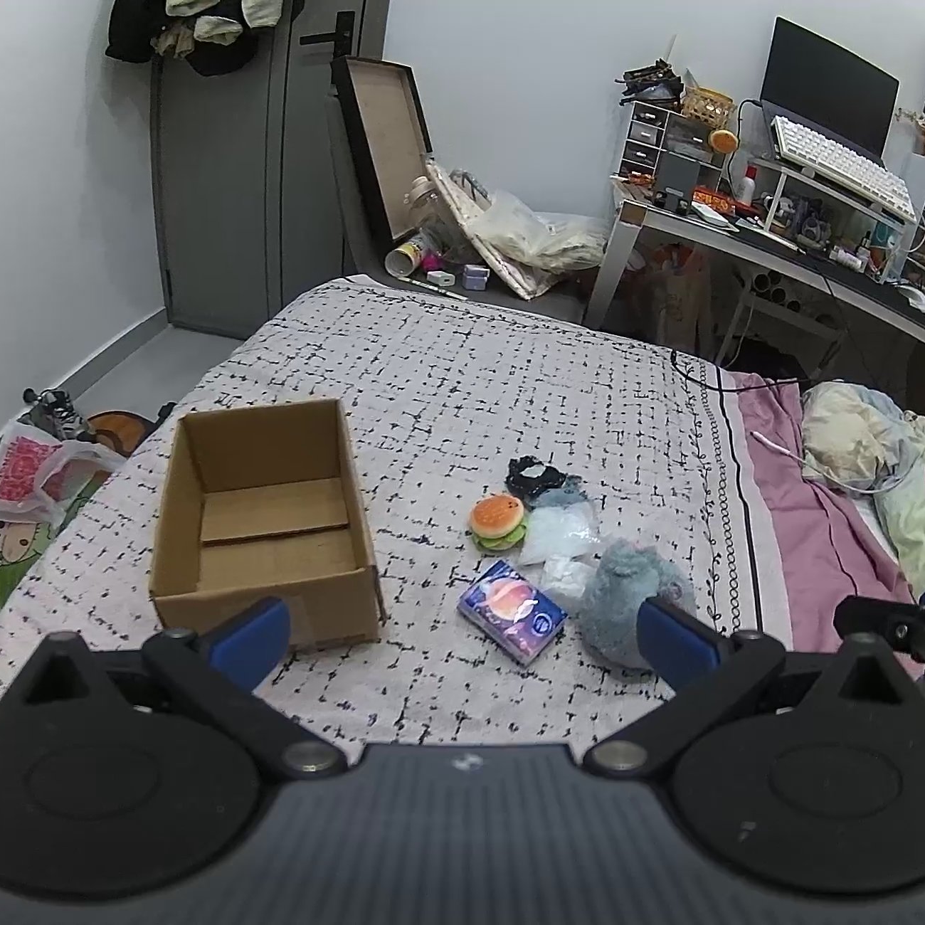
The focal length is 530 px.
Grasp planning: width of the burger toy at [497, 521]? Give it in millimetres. 50 mm
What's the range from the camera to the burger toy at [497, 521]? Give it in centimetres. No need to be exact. 46 cm
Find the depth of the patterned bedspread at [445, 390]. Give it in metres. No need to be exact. 0.67 m
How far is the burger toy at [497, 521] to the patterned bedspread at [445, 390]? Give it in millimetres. 259 mm
